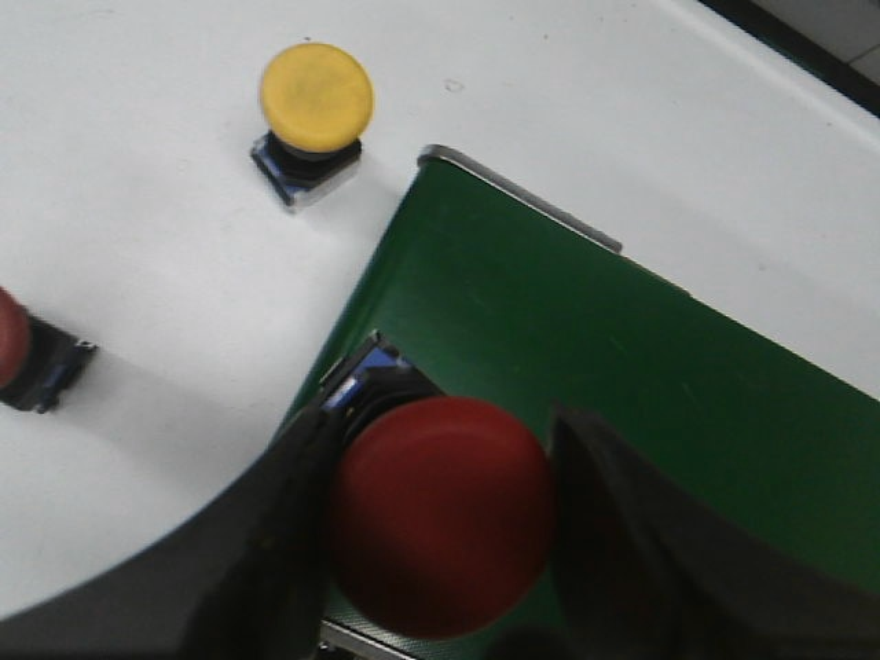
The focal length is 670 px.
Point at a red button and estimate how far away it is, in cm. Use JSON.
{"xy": [442, 530], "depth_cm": 10.4}
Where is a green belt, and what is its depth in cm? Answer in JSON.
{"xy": [619, 371], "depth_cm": 24.1}
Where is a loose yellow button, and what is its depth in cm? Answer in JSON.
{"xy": [315, 103], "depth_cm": 22.7}
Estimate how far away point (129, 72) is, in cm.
28.9
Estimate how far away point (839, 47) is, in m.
0.36
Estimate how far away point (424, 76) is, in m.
0.32
